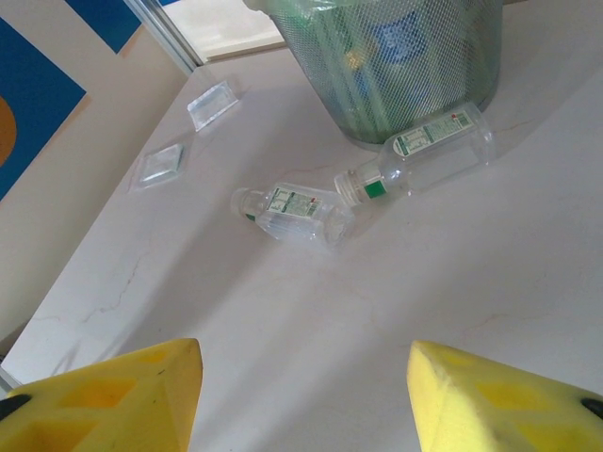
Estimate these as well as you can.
How should I move — left/right, up/down — so the gripper aims at the blue label at (400, 40)?
Answer: Right 86 millimeters, up 73 millimeters.
How much reach is still needed along the approach axis to get level with the blue label at (400, 40)?
Answer: 300 millimeters.
